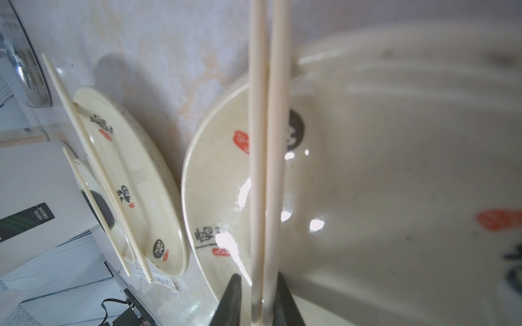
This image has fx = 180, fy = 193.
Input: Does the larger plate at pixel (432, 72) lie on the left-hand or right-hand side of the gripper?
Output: Hmm, right.
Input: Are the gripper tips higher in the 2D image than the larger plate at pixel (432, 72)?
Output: No.
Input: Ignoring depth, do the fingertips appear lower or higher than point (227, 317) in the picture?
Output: The fingertips are higher in the picture.
